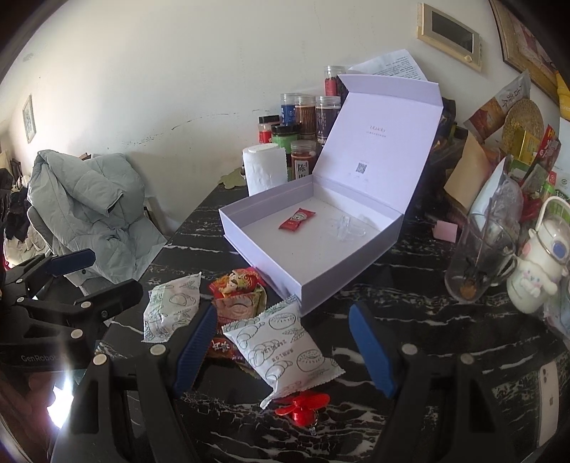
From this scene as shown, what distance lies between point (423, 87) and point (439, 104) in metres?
0.042

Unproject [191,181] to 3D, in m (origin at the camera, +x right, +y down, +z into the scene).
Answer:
(-0.348, -0.246, 0.756)

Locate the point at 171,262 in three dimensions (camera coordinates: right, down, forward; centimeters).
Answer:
(-20.1, 2.9, 35.7)

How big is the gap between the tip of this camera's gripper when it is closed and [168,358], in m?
0.077

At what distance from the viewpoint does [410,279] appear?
0.285 meters

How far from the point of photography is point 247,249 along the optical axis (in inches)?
12.57

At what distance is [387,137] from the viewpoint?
332mm

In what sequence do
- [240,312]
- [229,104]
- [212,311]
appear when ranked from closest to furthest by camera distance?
[212,311]
[240,312]
[229,104]

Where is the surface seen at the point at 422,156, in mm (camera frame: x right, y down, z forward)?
(230, -149, 287)

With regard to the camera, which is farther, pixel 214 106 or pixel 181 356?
pixel 214 106

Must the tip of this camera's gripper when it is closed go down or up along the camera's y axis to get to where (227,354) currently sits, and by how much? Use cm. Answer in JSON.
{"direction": "down", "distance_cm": 7.6}

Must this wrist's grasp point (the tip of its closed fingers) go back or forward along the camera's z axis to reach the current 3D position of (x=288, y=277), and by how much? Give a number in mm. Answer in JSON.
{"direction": "forward", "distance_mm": 110}

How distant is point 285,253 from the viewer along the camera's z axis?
347 millimetres

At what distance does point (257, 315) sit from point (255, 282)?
5.7cm

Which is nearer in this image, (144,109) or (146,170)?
(144,109)

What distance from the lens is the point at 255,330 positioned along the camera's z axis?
7.81 inches

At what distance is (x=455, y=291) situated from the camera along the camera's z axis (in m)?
0.240

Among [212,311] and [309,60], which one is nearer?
[212,311]

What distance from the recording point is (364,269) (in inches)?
12.22

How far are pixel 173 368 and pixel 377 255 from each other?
0.318 metres

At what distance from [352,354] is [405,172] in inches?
11.45

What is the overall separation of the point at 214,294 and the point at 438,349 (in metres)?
0.296

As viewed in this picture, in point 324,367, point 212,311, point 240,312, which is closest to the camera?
point 212,311

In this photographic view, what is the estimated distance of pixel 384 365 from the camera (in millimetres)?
68

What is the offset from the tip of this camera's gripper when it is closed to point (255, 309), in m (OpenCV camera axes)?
(-0.031, 0.034, 0.108)

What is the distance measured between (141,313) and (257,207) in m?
0.279

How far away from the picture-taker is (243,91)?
1.731ft
